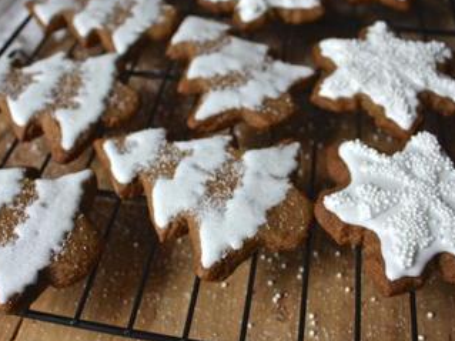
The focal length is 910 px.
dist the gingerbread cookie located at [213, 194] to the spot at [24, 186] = 7.2 centimeters
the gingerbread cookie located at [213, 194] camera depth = 33.5 centimeters
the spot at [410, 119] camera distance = 36.4 centimeters
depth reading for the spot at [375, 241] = 31.9 centimeters
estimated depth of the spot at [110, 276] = 34.8 centimeters
